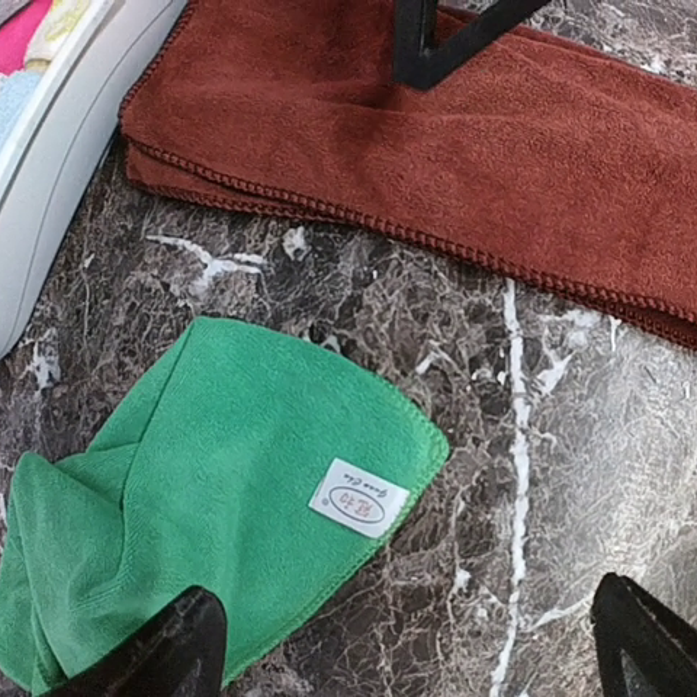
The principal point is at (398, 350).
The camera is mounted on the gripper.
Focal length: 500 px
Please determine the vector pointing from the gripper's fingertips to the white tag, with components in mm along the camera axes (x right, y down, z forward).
-18, 7, 108

